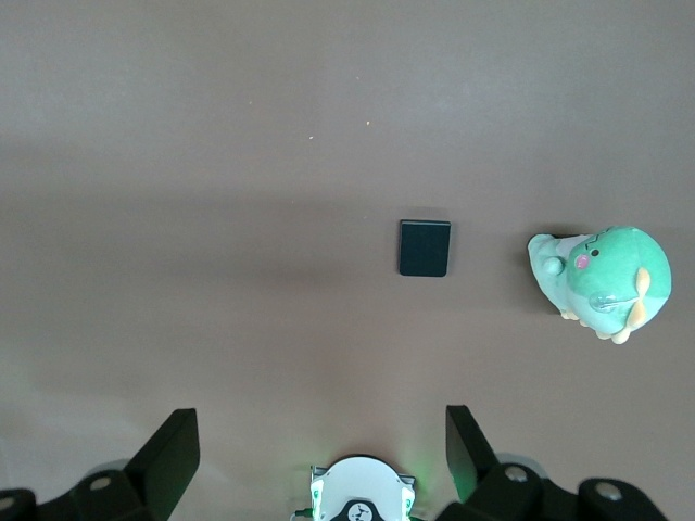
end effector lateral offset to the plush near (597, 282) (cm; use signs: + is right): +29
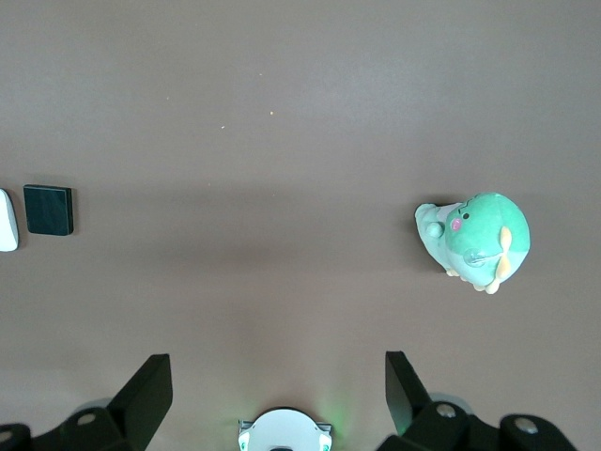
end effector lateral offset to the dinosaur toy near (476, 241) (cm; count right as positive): +23
